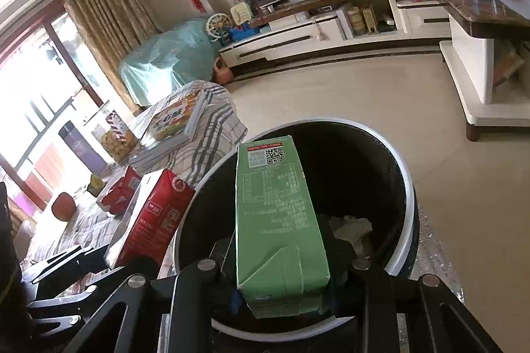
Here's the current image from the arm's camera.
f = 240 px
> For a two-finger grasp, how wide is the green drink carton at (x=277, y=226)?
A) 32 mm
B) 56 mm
A
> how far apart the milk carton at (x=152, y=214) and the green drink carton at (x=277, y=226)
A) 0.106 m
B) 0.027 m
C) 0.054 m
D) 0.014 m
A
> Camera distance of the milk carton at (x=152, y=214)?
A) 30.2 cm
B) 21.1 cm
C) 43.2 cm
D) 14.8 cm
D
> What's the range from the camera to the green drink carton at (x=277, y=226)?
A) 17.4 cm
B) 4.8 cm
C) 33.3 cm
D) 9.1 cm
D
